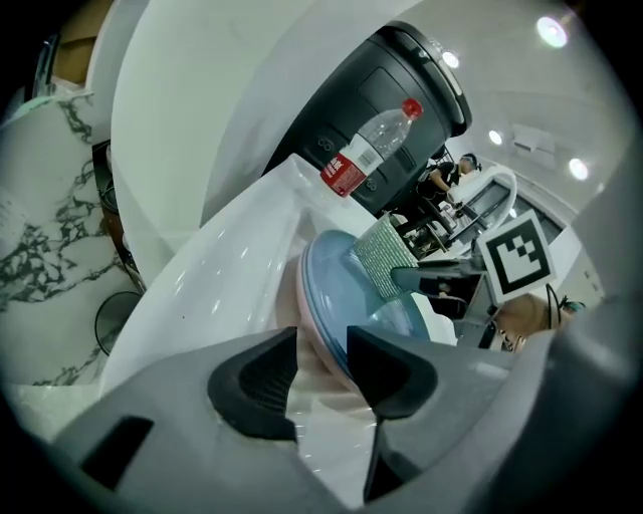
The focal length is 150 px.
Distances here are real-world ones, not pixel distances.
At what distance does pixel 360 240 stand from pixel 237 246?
19.0 centimetres

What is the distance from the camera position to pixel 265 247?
128mm

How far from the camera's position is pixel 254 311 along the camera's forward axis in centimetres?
9.3

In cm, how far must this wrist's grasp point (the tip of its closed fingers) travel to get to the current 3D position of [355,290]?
8.0

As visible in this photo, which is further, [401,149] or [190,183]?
[401,149]

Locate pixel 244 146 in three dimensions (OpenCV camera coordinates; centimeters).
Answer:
(-10.0, -14.1, 15.9)

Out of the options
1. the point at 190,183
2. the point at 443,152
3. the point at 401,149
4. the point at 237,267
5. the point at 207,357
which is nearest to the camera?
the point at 207,357

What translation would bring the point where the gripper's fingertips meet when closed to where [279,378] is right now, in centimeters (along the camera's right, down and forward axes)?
(-3.2, 1.7, -4.0)

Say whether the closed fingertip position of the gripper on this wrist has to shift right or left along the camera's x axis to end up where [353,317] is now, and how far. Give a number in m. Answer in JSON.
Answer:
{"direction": "right", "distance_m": 0.026}

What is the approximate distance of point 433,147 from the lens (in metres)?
0.439

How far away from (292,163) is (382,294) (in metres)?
0.287

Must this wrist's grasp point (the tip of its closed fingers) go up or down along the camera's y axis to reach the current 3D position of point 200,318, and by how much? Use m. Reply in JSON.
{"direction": "up", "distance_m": 0.020}

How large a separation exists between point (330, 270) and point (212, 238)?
121mm

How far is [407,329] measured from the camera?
18.8 cm

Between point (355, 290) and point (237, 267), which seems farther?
point (355, 290)

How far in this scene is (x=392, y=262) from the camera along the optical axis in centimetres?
21.7

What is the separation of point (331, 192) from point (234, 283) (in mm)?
206

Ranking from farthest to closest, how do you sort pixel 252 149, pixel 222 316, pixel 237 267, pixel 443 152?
pixel 443 152, pixel 252 149, pixel 237 267, pixel 222 316

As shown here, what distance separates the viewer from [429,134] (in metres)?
0.396

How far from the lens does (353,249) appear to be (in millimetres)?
249

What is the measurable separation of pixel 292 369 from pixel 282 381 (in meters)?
0.013

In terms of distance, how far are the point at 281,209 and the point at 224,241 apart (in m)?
0.091

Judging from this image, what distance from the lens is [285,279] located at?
0.135m

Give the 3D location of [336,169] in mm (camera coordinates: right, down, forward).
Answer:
(22, -133, 217)

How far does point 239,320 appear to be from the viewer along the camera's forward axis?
8.2 cm

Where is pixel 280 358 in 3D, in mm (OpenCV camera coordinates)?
(-22, 57, 71)

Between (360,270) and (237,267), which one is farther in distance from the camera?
(360,270)
